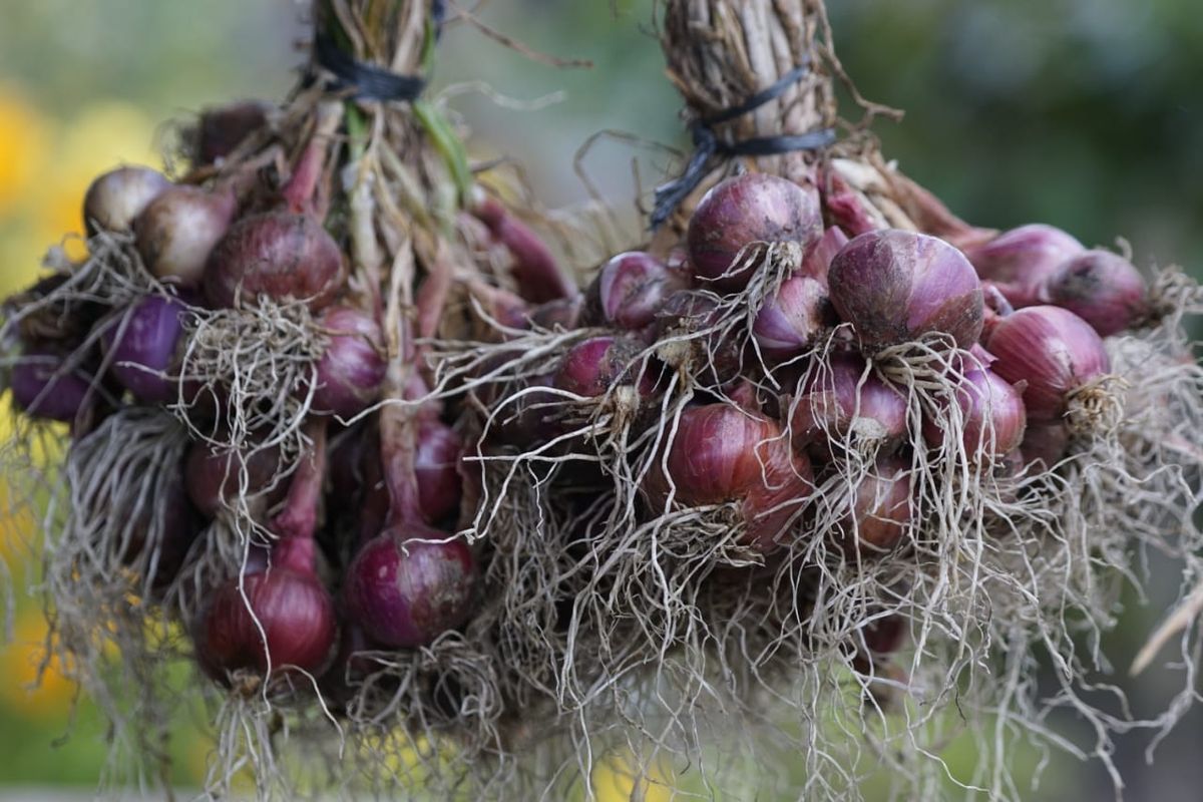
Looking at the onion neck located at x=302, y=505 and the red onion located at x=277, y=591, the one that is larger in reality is the red onion.
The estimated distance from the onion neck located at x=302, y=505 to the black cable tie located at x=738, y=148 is 18.6cm.
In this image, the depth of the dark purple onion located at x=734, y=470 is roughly 50.2cm.
